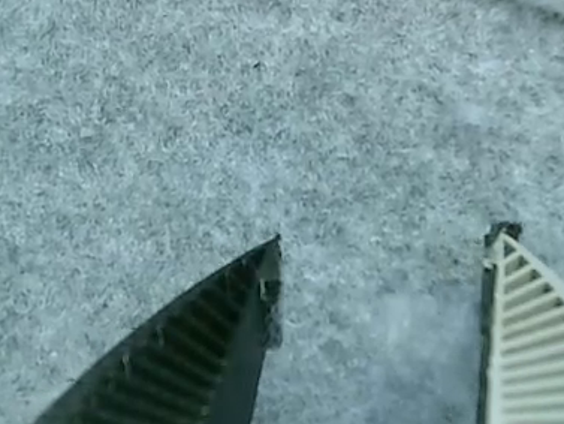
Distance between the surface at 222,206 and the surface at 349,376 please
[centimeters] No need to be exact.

5

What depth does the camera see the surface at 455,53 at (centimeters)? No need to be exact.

14

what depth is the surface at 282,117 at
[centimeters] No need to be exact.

15

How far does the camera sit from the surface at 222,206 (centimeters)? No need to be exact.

16

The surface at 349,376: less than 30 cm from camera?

yes

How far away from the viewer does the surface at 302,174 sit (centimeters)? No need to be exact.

15

